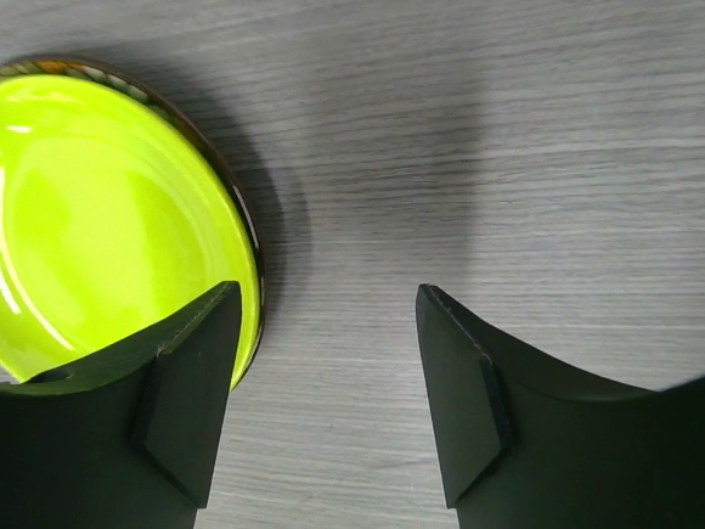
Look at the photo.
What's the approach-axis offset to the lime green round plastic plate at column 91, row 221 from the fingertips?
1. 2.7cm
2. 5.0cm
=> 2
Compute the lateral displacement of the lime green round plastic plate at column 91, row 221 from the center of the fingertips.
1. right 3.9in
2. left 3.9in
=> 2
